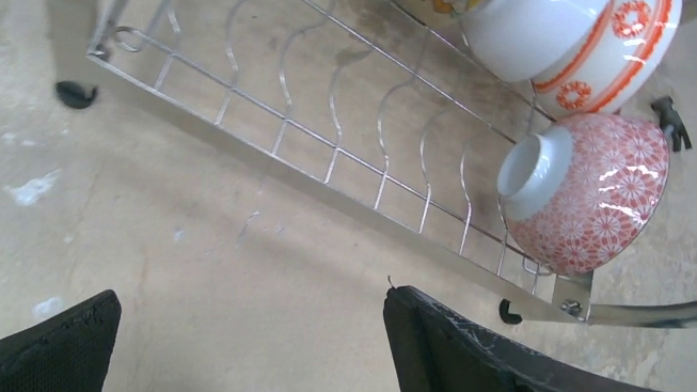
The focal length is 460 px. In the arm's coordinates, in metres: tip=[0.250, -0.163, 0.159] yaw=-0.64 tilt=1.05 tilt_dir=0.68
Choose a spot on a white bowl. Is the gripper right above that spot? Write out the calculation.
White bowl: pixel (592, 80)
Going straight down, the gripper lands at: (173, 297)
Error right in the image ≈ 0.263 m
Error up in the image ≈ 0.151 m
Image right, in the arm's axes = (cos(yaw), sin(yaw)) = (cos(-0.64), sin(-0.64)) = (0.802, -0.597)
Image up, in the arm's axes = (-sin(yaw), cos(yaw)) = (0.597, 0.802)
Move = error right × image right + error up × image up = 0.263 × (0.802, -0.597) + 0.151 × (0.597, 0.802) = (0.301, -0.036) m
Target = tip + move = (0.250, -0.163) + (0.301, -0.036) = (0.551, -0.199) m
Length of the move = √(0.301² + (-0.036)²) = 0.303 m
Lined up (within 0.02 m)? 0.303 ≥ 0.02, so no
